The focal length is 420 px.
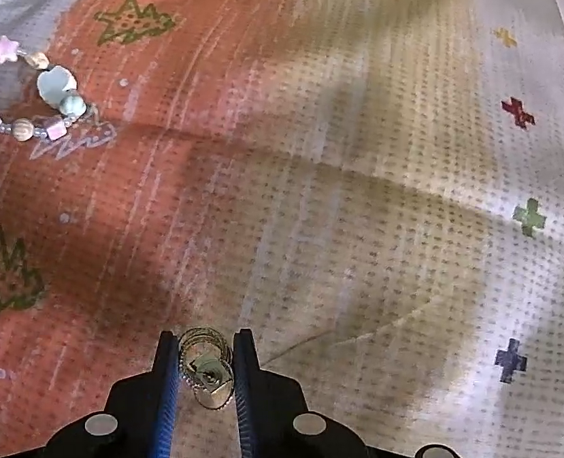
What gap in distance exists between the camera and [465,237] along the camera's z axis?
14.5 cm

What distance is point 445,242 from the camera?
143 mm

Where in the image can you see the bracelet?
(41, 101)

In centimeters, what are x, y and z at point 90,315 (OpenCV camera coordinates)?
(-6.2, 2.8, 12.5)

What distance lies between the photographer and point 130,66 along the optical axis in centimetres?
16.3

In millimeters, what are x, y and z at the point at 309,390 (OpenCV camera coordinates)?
(10, 49, 123)

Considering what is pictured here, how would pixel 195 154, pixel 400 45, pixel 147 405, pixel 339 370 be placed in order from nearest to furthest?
pixel 147 405, pixel 339 370, pixel 195 154, pixel 400 45

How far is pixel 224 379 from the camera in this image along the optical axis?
4.59 inches

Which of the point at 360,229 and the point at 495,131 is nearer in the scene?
the point at 360,229

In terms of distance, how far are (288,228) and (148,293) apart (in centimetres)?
5.1

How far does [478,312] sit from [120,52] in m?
0.180

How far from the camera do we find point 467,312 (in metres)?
0.135

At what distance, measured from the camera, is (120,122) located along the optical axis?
152 millimetres

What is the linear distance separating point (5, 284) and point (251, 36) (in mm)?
145

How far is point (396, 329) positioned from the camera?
0.433ft

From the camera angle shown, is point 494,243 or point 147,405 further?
point 494,243

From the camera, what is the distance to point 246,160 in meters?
0.150
